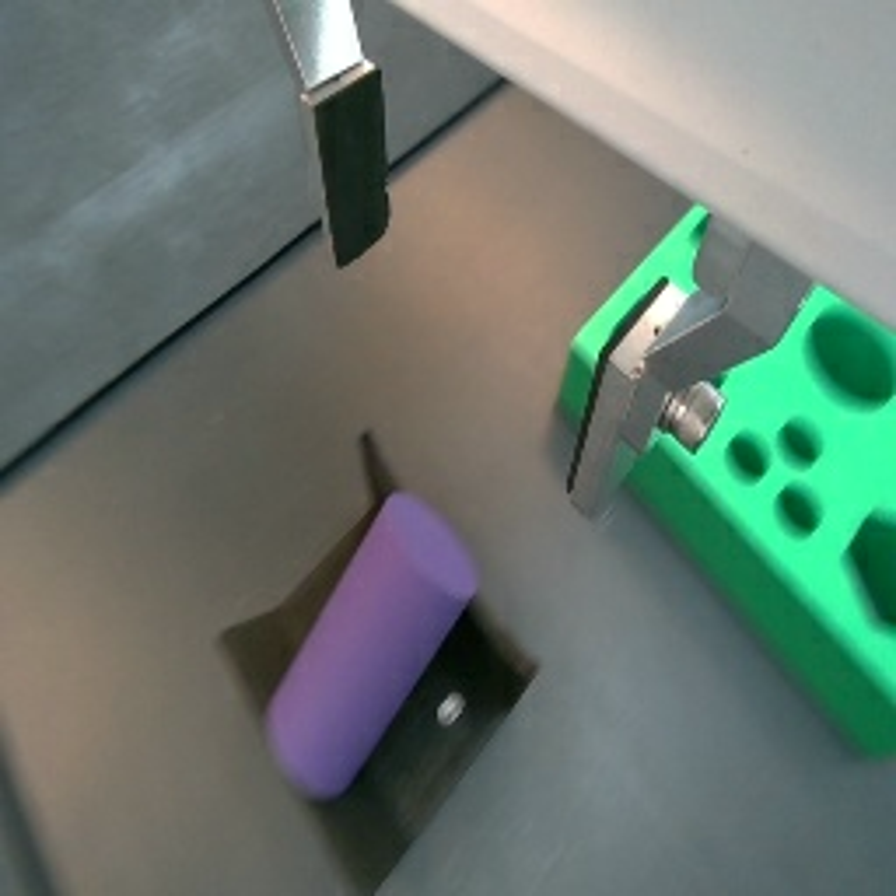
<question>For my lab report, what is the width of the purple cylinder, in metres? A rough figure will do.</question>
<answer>roughly 0.05 m</answer>
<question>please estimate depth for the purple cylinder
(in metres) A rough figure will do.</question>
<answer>roughly 0.22 m</answer>
